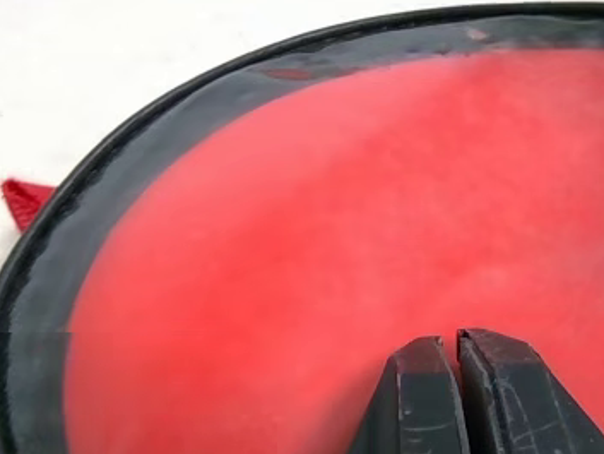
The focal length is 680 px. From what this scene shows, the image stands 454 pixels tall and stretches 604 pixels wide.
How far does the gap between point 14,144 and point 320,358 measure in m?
0.109

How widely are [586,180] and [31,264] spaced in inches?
4.17

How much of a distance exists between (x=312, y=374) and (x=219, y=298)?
2.2 centimetres

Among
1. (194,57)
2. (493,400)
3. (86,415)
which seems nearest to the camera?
(493,400)

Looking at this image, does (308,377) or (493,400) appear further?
(308,377)

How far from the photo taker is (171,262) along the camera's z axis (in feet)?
0.401

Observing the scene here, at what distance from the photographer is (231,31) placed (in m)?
0.206

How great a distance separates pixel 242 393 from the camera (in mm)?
103

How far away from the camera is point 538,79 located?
15.4 cm

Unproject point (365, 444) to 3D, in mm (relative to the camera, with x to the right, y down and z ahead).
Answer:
(7, 24, 71)

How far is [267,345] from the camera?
4.31 inches

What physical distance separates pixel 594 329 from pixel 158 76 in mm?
136

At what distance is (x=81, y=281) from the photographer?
119 mm

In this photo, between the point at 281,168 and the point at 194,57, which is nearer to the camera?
the point at 281,168

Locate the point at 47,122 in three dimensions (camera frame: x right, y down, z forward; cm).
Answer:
(-6.4, -2.6, 18.2)

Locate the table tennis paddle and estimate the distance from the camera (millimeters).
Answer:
(526, 293), 114 millimeters

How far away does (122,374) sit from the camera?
0.106 metres

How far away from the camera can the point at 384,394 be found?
3.07 inches
